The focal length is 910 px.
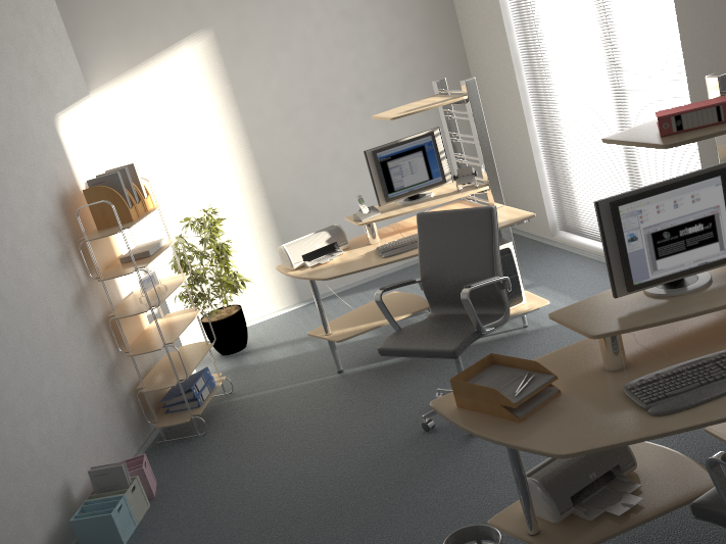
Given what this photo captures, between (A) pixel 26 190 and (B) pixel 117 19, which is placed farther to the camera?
(B) pixel 117 19

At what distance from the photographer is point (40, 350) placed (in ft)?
15.7

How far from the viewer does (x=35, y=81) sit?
5.38 meters

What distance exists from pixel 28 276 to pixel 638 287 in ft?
10.5

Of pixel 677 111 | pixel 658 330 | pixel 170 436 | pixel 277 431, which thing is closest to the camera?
pixel 677 111

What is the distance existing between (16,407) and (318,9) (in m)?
4.07

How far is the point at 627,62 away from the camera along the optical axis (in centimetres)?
564

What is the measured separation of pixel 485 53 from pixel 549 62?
0.68 m

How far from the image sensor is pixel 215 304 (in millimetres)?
6684

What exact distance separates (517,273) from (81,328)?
2683 mm

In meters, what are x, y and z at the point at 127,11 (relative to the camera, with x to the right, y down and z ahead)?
(-1.75, -1.93, 6.73)

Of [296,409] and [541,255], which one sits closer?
[296,409]

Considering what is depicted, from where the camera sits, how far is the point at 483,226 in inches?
185

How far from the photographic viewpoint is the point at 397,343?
4642 mm

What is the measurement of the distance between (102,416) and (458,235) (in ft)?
7.66

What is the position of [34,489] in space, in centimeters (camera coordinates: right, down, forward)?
(-166, 110, 447)

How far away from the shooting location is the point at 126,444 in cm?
544

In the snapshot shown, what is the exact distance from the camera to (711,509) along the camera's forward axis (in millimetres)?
2688

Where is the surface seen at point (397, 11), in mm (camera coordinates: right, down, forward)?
(274, -2077, 7352)

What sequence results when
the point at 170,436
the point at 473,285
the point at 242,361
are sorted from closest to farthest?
the point at 473,285 → the point at 170,436 → the point at 242,361

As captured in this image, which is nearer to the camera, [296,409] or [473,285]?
[473,285]

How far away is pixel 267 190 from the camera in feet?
24.0

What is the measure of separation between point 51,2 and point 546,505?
4476 millimetres
